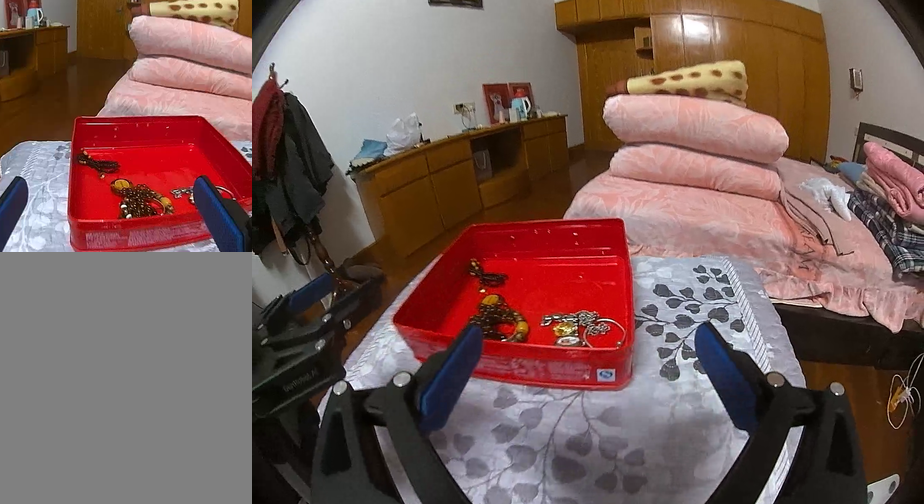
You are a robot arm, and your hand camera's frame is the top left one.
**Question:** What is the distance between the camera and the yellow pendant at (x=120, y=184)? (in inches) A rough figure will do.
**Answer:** ~12 inches.

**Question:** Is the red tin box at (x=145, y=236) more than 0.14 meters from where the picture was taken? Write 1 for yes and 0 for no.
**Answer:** 1

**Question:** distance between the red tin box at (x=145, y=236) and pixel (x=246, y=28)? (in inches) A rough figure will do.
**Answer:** ~138 inches.

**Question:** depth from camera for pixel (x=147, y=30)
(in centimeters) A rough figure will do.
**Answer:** ~86 centimeters.

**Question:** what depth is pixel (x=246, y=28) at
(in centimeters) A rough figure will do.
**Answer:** ~271 centimeters.

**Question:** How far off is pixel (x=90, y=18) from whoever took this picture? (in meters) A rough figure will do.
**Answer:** ~3.55 meters.

